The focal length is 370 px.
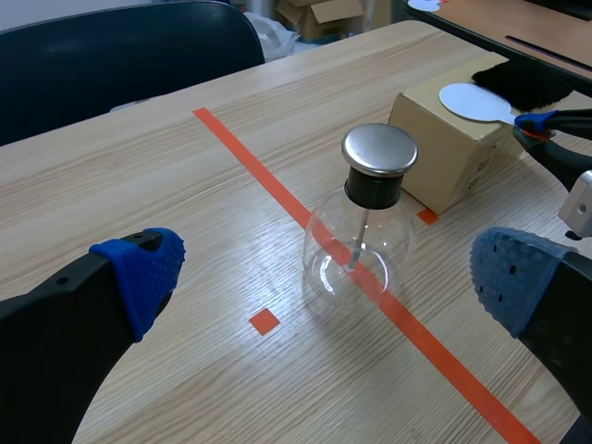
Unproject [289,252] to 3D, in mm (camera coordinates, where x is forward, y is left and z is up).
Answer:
(364, 9, -23)

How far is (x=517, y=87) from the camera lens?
0.370 metres

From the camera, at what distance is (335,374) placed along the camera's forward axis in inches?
11.46

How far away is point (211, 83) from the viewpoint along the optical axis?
1.803 ft

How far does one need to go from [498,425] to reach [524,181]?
298 millimetres

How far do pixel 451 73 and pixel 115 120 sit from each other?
1.389ft

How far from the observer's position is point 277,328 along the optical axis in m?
0.314

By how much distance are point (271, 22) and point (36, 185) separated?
191.2cm

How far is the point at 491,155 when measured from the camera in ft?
1.257

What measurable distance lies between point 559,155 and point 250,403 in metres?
0.332

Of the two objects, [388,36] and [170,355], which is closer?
[170,355]

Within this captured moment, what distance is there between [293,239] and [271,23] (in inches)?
77.20

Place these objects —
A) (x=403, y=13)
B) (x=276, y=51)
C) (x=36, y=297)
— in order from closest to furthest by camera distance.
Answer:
(x=36, y=297)
(x=403, y=13)
(x=276, y=51)

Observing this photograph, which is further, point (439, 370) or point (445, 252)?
point (445, 252)

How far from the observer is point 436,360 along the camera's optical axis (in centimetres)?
30.2

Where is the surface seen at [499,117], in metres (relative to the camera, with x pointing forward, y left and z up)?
(0.346, -0.193, 0.108)

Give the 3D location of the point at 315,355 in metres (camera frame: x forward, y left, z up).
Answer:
(0.300, -0.014, -0.105)

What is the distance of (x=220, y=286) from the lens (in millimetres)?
337

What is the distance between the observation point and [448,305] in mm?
334

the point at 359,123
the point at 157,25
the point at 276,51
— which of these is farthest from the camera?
the point at 276,51

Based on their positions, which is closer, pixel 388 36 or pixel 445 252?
pixel 445 252

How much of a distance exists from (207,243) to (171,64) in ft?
1.159

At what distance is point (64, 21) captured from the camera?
0.502 meters
